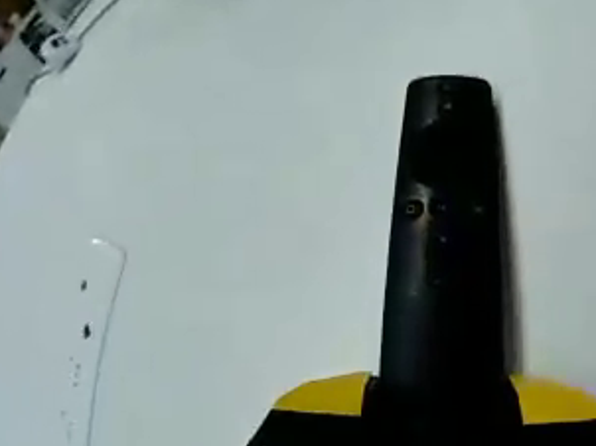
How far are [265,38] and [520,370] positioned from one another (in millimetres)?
256

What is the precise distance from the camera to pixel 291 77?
241mm

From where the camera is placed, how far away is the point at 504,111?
16.0cm

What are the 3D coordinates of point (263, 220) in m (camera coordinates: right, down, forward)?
(-0.017, -0.001, 0.208)

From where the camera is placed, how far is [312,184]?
0.199 metres

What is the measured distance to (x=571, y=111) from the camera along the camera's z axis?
0.143 metres

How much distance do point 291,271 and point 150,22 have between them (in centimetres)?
37.2

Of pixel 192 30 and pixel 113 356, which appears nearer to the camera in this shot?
pixel 113 356

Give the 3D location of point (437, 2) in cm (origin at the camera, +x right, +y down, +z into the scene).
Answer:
(7.4, -12.7, 20.7)

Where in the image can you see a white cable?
(70, 371)

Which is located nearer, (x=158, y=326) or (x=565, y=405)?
(x=565, y=405)

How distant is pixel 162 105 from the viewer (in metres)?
0.310

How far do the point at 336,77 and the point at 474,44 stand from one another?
7.8 cm

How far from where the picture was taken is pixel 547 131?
14.6cm

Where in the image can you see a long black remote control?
[441,273]

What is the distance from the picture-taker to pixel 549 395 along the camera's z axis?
0.260 ft

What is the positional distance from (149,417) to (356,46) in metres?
0.240

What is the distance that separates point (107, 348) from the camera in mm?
243

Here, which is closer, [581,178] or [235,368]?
[581,178]
